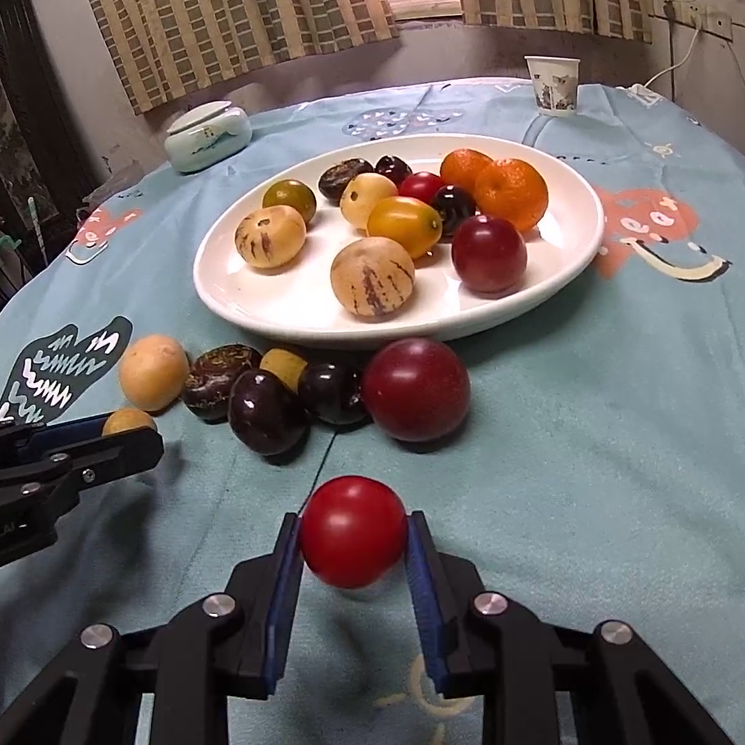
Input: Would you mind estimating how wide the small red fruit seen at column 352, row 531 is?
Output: 3 centimetres.
